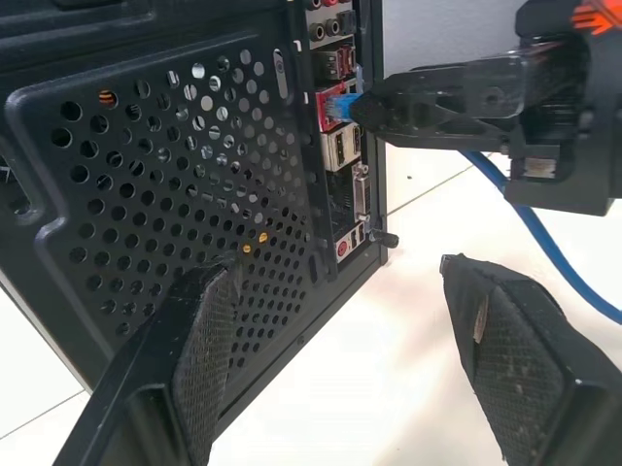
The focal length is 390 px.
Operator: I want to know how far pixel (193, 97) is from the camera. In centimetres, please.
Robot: 12.7 centimetres
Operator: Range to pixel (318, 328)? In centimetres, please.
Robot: 23.1 centimetres
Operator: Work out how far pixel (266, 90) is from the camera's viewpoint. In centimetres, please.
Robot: 15.0 centimetres
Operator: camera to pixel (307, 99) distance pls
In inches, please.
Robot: 6.6 inches
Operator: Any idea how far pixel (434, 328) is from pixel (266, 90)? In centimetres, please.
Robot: 16.3 centimetres
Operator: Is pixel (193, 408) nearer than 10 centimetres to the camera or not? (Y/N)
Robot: Y
